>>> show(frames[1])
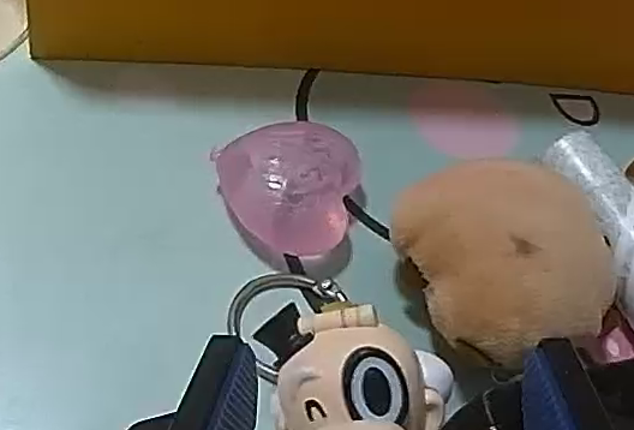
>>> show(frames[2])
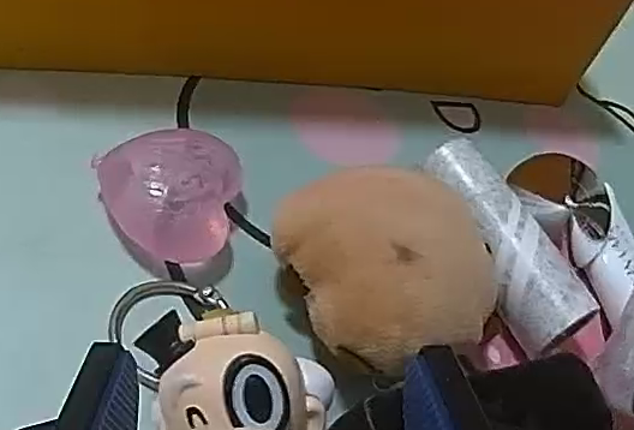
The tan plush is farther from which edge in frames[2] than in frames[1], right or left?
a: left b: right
b
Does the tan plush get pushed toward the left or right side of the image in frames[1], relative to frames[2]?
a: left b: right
b
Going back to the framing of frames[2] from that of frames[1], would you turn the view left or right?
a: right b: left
a
